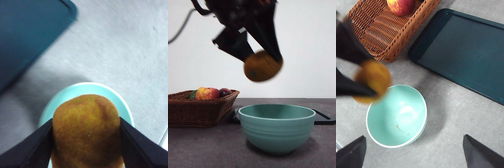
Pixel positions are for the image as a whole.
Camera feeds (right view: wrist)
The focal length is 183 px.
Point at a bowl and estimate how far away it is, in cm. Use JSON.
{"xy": [397, 116], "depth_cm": 39.7}
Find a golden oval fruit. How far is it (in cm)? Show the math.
Location: (372, 80)
Edges: (355, 75), (386, 91)
Size in pixels = √((386 - 355)² + (91 - 75)²) = 35 px
Physical size ≈ 4.5 cm
Distance from the camera = focal length · physical size / size in pixels = 183 · 4.5 / 35 = 23.5 cm
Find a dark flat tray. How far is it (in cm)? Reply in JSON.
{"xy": [478, 55], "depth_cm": 38.8}
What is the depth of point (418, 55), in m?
0.434
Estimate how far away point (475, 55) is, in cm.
39.0
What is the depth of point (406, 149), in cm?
36.2
